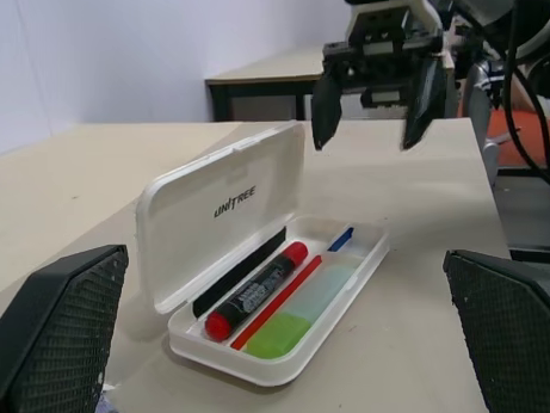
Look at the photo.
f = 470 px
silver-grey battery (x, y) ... Silver-grey battery not found.
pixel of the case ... x=233, y=370
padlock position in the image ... Can't see any padlock.
